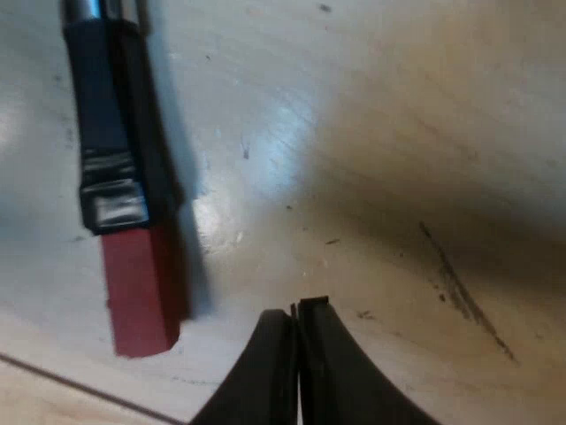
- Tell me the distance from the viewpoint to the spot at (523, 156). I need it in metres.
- 0.190 metres
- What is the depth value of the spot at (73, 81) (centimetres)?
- 18.2 centimetres
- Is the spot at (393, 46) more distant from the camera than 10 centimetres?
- yes
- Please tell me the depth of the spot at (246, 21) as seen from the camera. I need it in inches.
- 7.5 inches
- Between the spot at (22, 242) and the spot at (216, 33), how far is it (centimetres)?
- 11.1 centimetres
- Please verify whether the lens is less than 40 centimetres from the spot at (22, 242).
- yes
